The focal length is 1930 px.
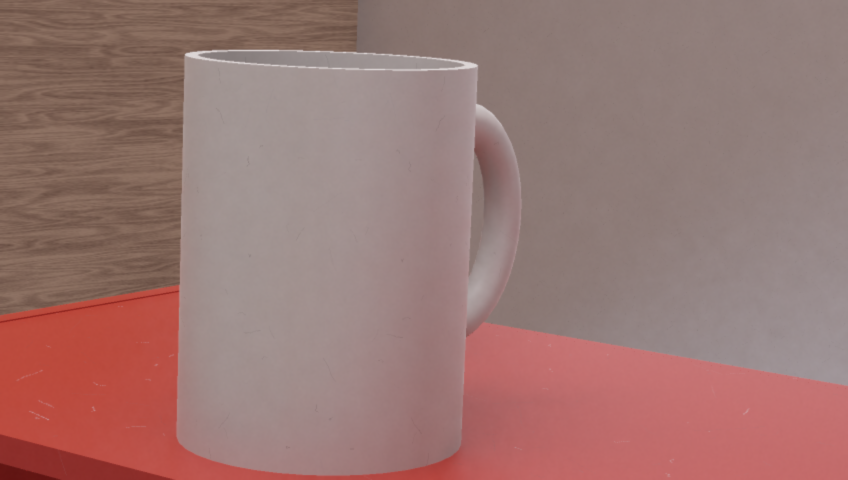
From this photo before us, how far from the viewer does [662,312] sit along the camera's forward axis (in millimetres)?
3661

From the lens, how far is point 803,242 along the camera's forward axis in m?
3.413

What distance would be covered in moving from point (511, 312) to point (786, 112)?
80.1 cm

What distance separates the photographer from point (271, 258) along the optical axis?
17.01 inches

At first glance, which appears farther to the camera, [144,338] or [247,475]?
[144,338]

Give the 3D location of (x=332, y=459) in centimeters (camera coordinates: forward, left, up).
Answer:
(43.7, 2.1, -5.0)

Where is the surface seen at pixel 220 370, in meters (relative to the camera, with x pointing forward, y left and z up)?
(0.442, 0.047, -0.030)

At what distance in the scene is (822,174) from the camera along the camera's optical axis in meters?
3.373

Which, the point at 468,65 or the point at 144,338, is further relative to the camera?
the point at 144,338

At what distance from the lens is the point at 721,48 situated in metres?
3.514

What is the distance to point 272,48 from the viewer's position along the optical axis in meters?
4.081

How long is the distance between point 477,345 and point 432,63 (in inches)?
5.32

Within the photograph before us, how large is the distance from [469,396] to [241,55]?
0.114 meters

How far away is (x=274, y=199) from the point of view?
0.430 metres

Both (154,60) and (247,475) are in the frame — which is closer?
(247,475)

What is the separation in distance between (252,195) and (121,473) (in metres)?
0.071

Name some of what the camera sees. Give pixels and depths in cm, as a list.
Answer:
- mug [334,257]: 43.0 cm

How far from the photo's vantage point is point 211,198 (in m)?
0.439
